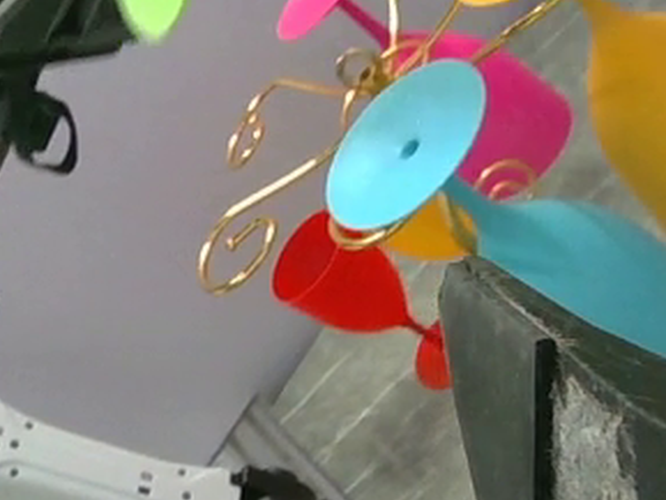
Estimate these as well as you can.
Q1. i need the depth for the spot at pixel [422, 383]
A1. ~80.4 cm.

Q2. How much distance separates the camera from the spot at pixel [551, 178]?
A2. ~81.8 cm.

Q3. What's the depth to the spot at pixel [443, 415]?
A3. ~76.5 cm.

